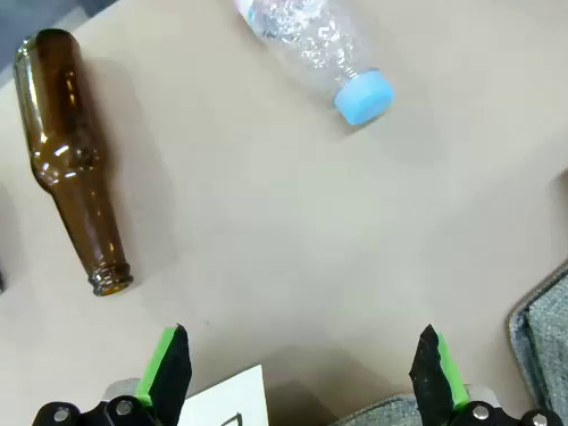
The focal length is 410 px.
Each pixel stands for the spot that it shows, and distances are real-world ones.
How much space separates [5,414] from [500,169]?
0.365 metres

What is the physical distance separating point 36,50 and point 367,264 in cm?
25.5

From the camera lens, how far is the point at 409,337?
224mm

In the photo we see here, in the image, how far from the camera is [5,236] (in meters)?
0.239

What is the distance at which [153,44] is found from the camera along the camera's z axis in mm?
271

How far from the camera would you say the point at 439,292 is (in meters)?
0.226

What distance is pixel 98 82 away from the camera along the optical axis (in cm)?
26.5

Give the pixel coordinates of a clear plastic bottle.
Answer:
[305, 30]

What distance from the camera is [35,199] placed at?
24.5 centimetres

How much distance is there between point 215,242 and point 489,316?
0.170 m

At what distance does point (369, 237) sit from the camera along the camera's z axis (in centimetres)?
23.4

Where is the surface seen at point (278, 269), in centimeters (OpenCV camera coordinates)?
(-0.3, 3.3, 23.9)

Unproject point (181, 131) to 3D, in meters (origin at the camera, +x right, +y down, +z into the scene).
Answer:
(-0.066, -0.053, 0.256)

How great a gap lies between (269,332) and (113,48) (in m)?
0.228

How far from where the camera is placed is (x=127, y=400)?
93 millimetres
